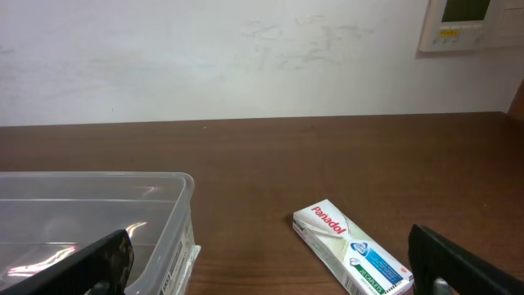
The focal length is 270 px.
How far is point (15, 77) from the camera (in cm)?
58.9
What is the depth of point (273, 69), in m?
0.572
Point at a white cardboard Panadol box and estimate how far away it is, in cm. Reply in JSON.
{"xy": [368, 271], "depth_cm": 23.7}
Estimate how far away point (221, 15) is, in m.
0.522
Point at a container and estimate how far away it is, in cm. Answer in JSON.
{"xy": [64, 208], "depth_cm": 29.3}
